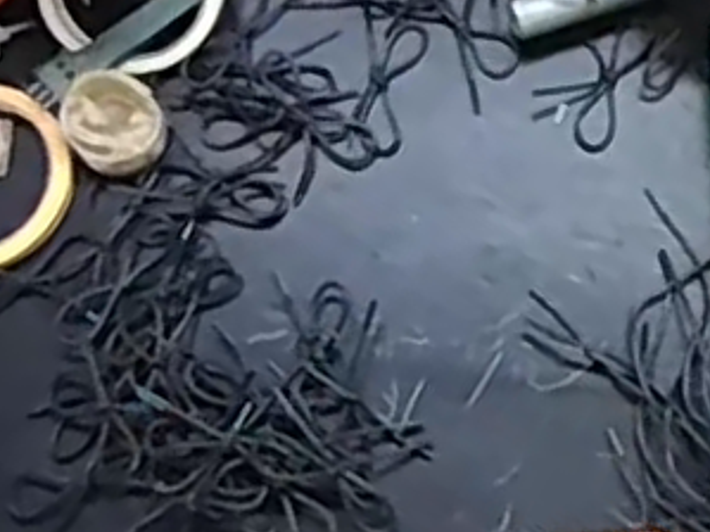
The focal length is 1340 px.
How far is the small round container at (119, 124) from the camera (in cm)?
65.9
